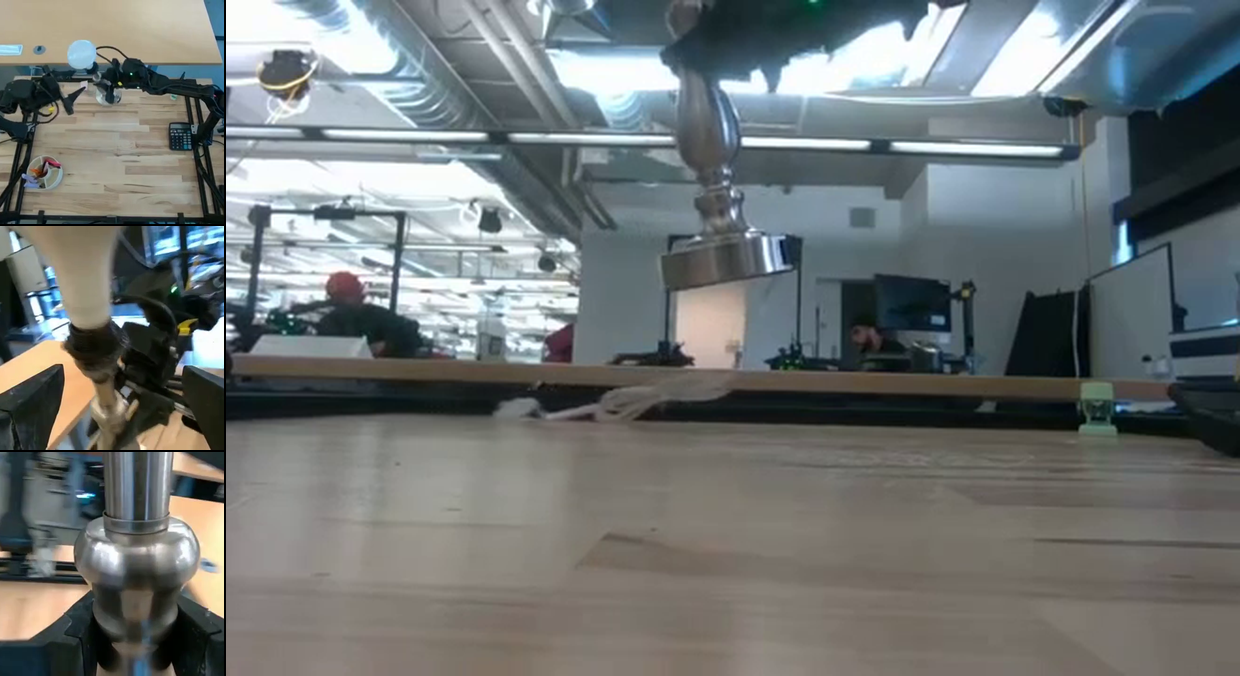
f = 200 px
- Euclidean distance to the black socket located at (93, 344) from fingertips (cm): 4.5
